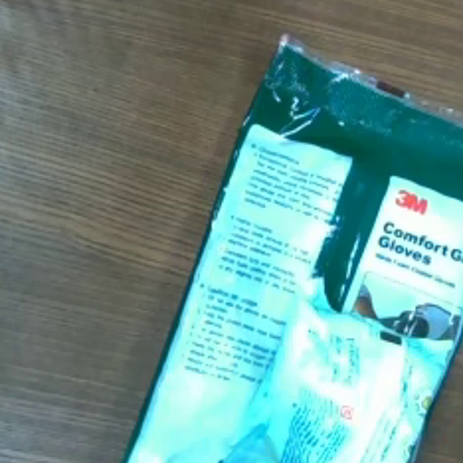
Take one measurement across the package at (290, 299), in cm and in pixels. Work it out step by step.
True span ≈ 12.6 cm
Endpoints: (196, 266), (452, 356)
Span in the image = √((452 − 196)² + (356 − 266)²) = 271 px
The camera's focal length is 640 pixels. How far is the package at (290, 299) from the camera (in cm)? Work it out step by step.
Depth = focal length × true span ÷ span in the image = 640 × 12.6 ÷ 271 = 29.8 cm
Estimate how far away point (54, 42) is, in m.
0.307
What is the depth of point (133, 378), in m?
0.293
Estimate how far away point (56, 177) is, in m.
0.299
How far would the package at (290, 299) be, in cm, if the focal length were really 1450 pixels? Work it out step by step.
Depth = focal length × true span ÷ span in the image = 1450 × 12.6 ÷ 271 = 67.4 cm
